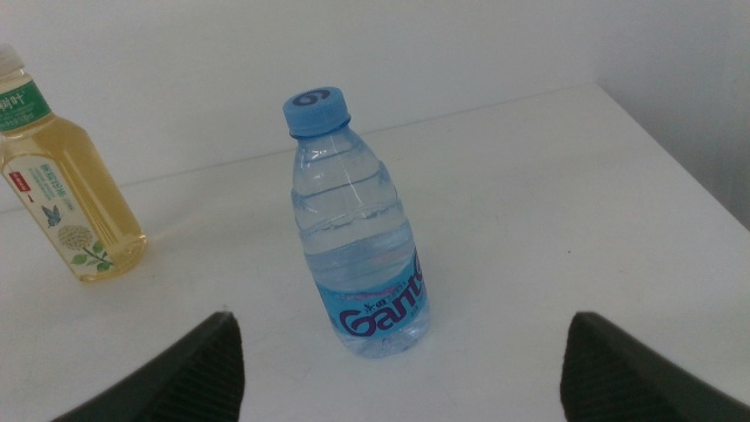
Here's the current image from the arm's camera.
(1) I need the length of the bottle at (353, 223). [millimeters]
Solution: 161
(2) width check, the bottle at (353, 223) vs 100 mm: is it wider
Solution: No.
